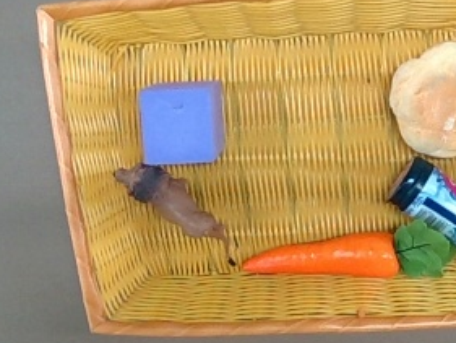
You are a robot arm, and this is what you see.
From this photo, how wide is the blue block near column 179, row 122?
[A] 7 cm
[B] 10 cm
A
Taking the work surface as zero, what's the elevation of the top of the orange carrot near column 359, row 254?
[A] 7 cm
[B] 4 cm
B
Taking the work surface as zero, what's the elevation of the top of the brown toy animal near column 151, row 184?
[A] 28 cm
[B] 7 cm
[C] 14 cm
B
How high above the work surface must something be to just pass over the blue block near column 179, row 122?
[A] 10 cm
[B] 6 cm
B
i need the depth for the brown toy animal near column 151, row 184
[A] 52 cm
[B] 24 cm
A
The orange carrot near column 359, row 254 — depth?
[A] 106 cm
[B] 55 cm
B
